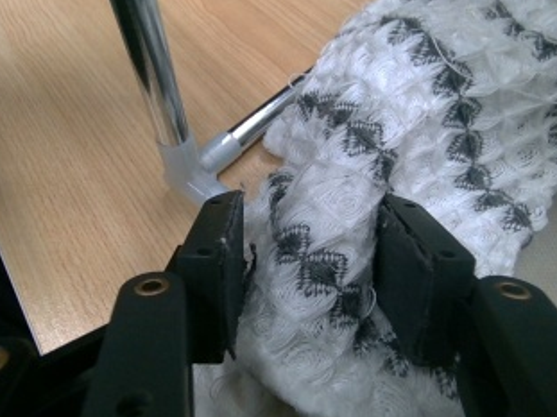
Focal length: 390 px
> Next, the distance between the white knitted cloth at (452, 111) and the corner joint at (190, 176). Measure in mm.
About 81 mm
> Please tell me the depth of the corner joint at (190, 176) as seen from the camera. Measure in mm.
About 129 mm
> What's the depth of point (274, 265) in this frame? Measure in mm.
About 85 mm
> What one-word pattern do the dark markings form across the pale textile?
Stripes
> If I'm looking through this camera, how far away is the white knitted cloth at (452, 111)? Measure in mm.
About 100 mm
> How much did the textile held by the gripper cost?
The photo can't show what the textile cost, so I can't tell.
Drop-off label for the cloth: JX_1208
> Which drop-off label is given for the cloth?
JX_1208
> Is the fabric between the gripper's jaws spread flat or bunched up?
The fabric is bunched up between the jaws.
